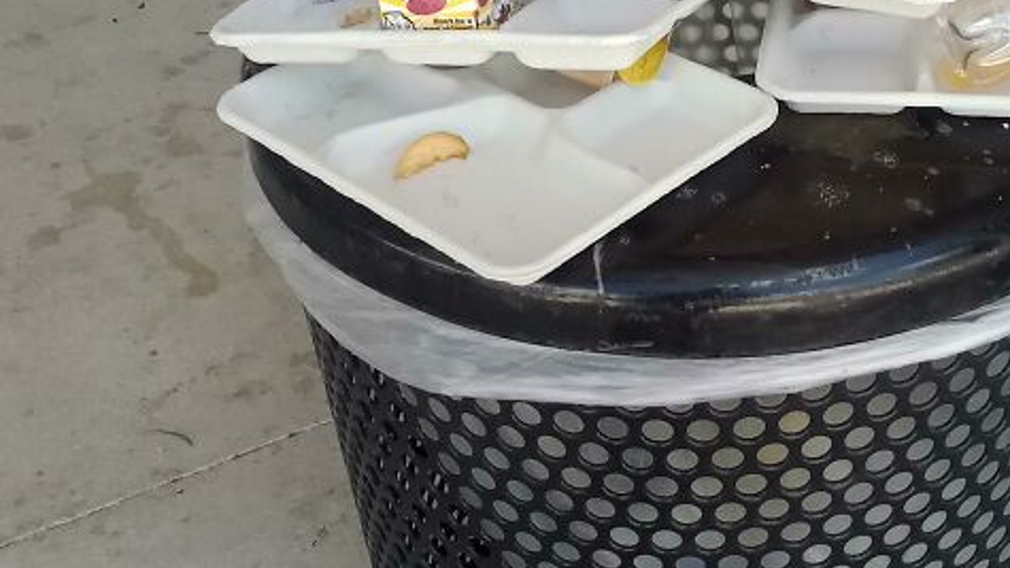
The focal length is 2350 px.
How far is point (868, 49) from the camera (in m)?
1.369
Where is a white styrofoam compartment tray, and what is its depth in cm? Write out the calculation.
Location: (511, 141)
Endpoints: (217, 111), (766, 128)
Span in the image = sqrt((766 - 217)**2 + (128 - 111)**2) = 549 px
Actual span ~ 30.6 cm
Distance = focal length * actual span / span in the image = 2350 * 30.6 / 549 = 131.0 cm
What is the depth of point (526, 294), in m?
1.237
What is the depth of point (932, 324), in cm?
125.6
